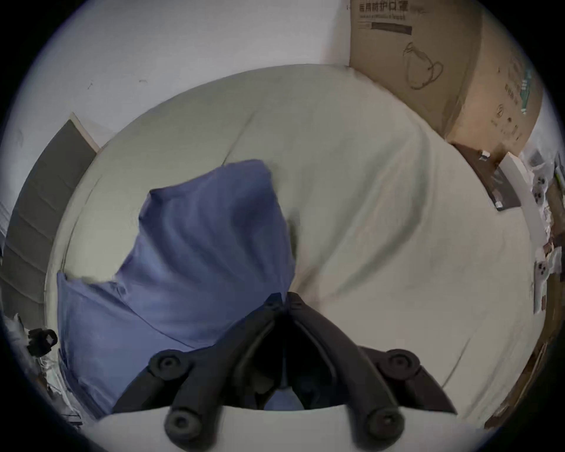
Prompt: Quick check: how far is the point at [247, 147] from the point at [255, 337]? Report lengths in centimeters. Roughly is fine.
Response: roughly 20 centimeters

Prompt: At what distance from the camera does the point at [247, 147] appear? Report lengths in centimeters. Roughly is fine.
Response: Depth: 20 centimeters.

Prompt: Estimate how far the point at [426, 247] lies from the point at [321, 139] in the physical scene. Report lengths in centimeters. Roughly is fine.
Response: I'd say 17 centimeters.

